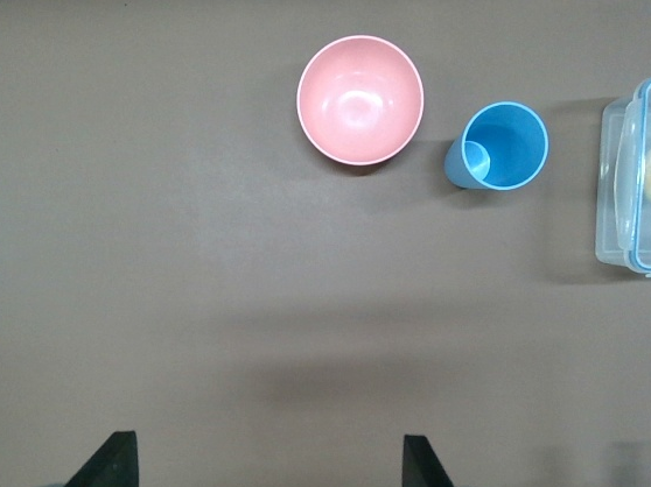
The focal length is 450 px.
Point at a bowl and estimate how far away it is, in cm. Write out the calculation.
Location: (359, 98)
Endpoints: (315, 55), (405, 145)
Size in the image = sqrt((405 - 315)^2 + (145 - 55)^2) = 127 px
True size ≈ 13.6 cm
Distance = focal length * true size / size in the image = 450 * 13.6 / 127 = 48.2 cm
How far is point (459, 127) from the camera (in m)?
0.538
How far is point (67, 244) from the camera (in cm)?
55.4
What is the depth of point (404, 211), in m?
0.546
